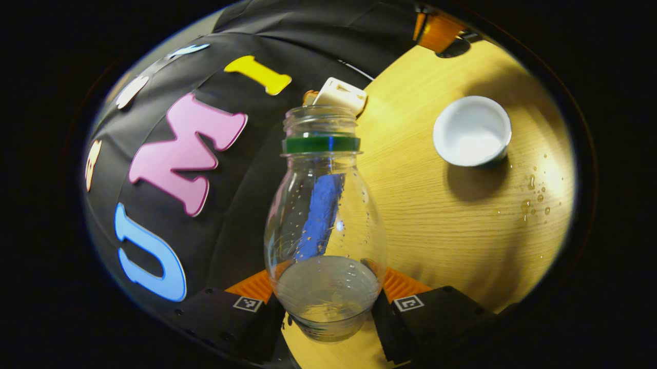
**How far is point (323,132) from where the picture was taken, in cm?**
About 7.3 centimeters.

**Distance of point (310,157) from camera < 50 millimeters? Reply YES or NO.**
NO

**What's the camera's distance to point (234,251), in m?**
The depth is 0.383 meters.

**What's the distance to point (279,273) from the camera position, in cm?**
The depth is 7.3 centimeters.

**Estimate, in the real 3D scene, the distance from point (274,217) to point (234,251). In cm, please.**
Approximately 43.3 centimeters.

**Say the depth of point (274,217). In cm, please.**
Its depth is about 7.8 centimeters.

